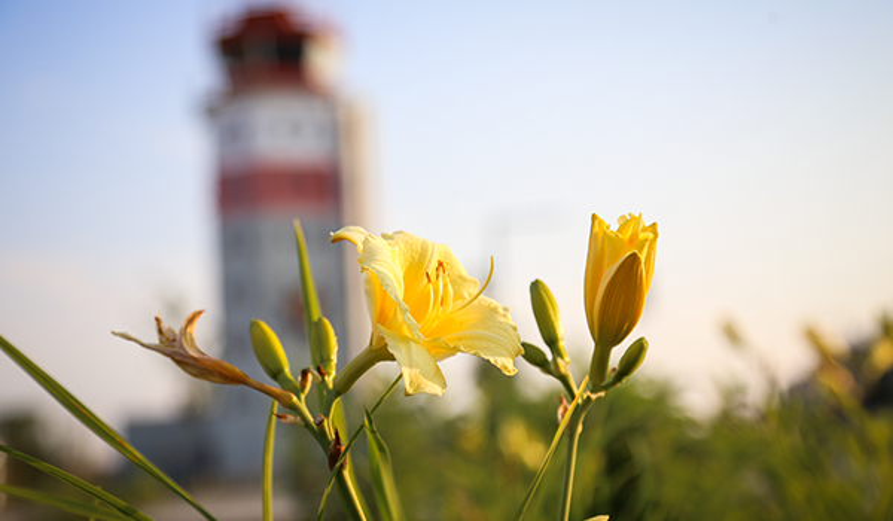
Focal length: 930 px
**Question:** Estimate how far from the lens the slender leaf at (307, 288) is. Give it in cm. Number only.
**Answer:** 33.6

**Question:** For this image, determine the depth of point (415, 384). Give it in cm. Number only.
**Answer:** 27.7

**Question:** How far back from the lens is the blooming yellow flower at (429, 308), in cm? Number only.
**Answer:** 32.0

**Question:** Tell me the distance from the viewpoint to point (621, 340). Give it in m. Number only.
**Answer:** 0.307

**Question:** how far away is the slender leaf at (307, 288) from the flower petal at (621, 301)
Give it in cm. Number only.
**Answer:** 11.3

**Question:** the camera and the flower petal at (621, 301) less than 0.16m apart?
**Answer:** No.

